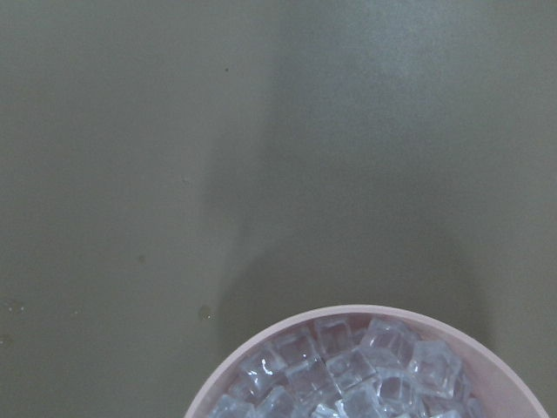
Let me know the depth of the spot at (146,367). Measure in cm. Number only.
31.1

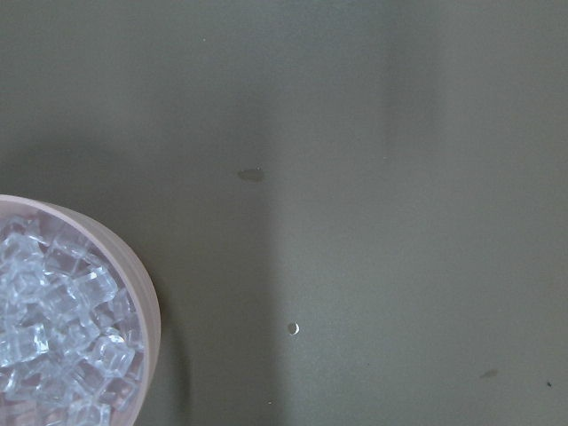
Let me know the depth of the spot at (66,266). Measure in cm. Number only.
30.5

